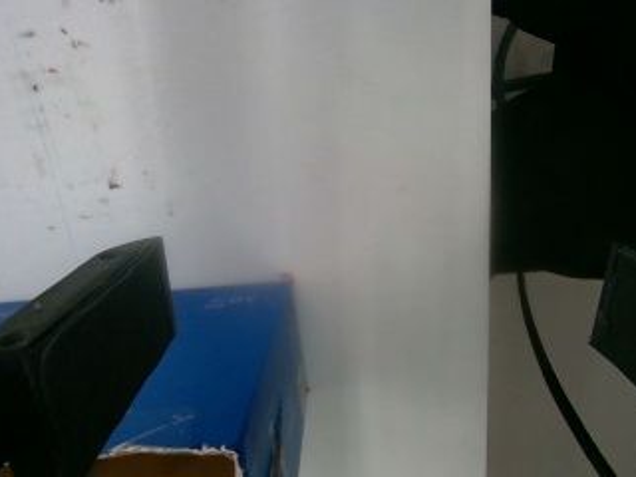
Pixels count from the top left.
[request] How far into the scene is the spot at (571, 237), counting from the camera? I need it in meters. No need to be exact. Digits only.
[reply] 0.41
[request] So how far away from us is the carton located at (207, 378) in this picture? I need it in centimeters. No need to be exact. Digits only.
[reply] 21
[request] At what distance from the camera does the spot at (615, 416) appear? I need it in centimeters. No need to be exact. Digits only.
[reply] 116
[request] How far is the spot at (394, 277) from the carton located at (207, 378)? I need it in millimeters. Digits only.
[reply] 155
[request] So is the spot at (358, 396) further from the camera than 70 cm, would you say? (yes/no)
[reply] no
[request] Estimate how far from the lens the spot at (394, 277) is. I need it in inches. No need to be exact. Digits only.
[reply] 12
